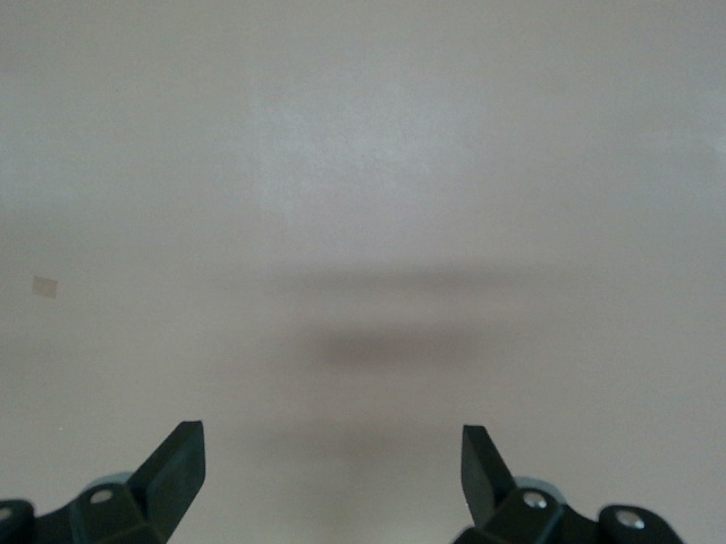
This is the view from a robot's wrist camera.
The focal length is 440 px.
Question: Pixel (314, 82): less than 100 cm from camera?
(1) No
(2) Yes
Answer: 2

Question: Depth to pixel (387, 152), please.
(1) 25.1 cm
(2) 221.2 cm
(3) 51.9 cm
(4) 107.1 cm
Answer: 3

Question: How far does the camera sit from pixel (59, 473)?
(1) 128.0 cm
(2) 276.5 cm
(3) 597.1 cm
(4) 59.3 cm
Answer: 4

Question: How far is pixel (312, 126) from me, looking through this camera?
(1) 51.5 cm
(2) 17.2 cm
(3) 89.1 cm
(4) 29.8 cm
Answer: 1

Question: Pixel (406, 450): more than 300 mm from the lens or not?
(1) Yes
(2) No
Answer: 1

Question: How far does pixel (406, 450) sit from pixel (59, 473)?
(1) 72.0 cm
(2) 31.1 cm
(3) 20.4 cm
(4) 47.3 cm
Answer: 4

